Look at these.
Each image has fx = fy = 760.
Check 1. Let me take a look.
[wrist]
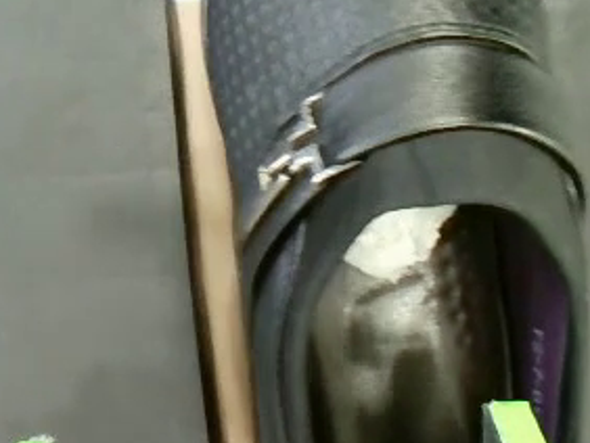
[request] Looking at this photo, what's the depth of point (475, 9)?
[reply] Close to 16.1 centimeters.
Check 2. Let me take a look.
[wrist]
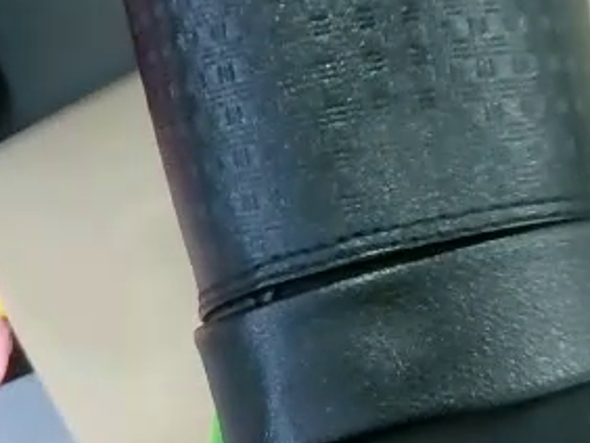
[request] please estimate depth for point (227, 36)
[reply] Somewhere near 9.3 centimeters.
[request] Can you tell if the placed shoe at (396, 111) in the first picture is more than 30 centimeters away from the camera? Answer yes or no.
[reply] no
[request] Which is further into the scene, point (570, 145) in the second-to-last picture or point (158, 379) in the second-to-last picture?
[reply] I think point (158, 379) in the second-to-last picture.
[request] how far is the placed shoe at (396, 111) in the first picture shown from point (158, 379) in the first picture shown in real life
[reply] My estimate is 12.8 centimeters.
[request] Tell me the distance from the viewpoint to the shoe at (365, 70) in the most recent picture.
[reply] Somewhere near 8.9 centimeters.
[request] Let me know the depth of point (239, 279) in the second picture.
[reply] It's about 9.7 centimeters away.
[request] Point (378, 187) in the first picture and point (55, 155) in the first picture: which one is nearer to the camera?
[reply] The closer one is point (378, 187) in the first picture.
